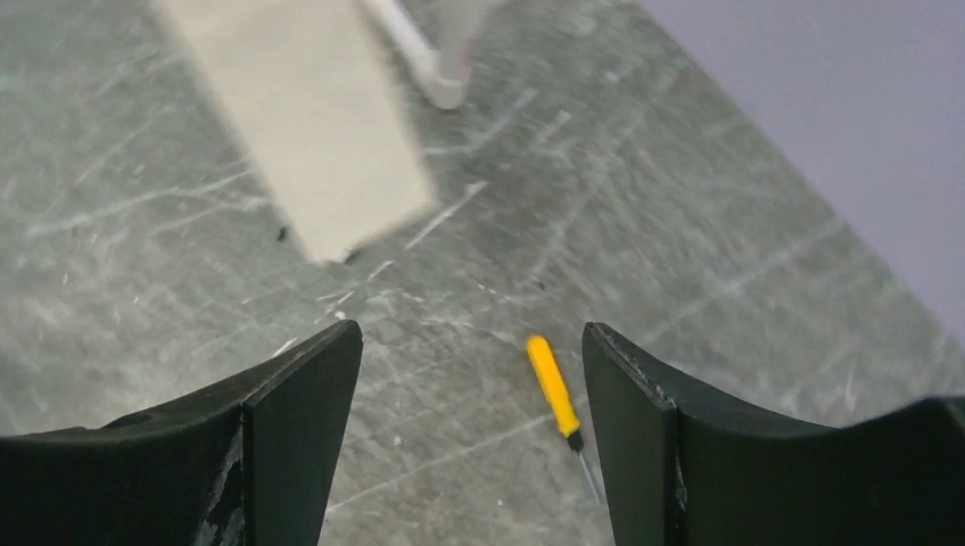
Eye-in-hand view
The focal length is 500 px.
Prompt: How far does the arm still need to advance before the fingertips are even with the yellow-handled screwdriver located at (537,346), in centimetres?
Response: 14.1

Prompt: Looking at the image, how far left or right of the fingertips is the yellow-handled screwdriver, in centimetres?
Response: 4.5 to the right

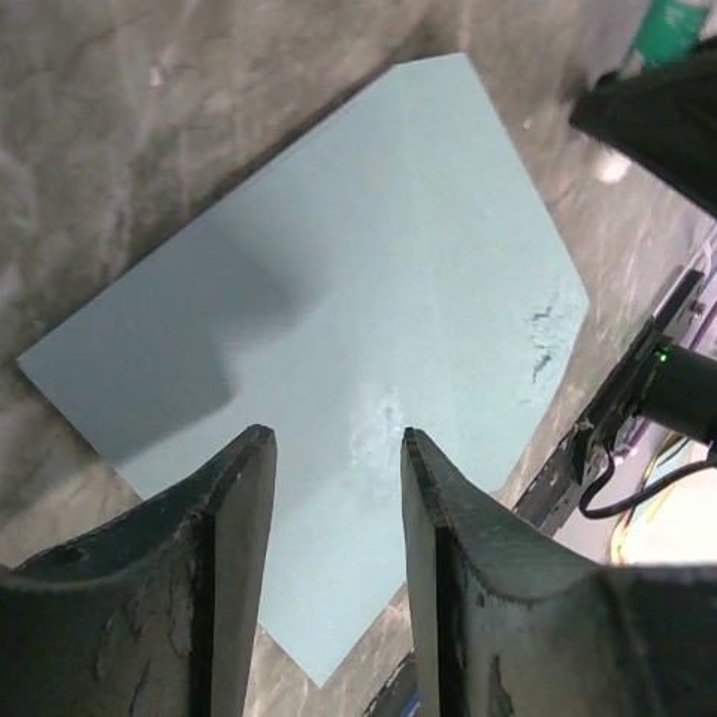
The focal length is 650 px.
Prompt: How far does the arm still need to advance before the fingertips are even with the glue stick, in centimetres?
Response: 14.3

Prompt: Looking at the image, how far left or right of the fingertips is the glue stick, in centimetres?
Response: 10.8 to the right

